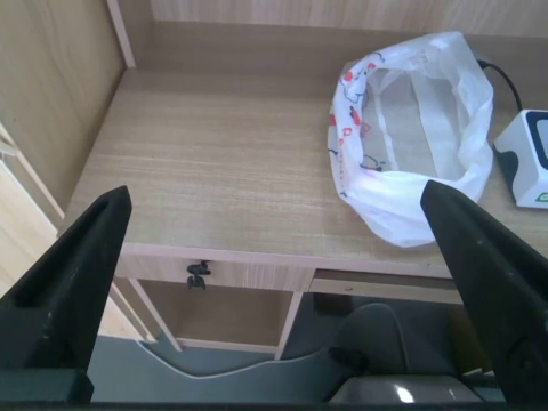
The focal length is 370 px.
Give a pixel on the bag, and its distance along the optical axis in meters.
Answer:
(411, 126), 0.559 meters

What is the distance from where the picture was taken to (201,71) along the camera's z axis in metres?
0.602

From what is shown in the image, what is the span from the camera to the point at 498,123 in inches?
23.00

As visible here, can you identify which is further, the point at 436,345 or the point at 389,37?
the point at 436,345

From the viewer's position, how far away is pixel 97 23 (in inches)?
19.65

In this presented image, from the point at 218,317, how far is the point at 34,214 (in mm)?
608

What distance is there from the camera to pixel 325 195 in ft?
1.572

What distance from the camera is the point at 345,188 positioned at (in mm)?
426

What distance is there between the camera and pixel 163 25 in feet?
2.190

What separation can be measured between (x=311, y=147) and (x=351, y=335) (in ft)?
2.407

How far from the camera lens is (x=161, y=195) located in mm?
456

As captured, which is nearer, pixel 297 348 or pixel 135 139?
pixel 135 139

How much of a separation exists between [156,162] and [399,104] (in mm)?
367

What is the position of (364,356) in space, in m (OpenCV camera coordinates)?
(0.249, 0.419, 1.053)

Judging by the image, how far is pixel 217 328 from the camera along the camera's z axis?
3.102 ft

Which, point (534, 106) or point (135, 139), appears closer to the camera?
point (135, 139)

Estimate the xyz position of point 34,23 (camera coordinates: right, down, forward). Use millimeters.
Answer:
(-255, -195, 378)

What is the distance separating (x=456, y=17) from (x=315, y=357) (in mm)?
855
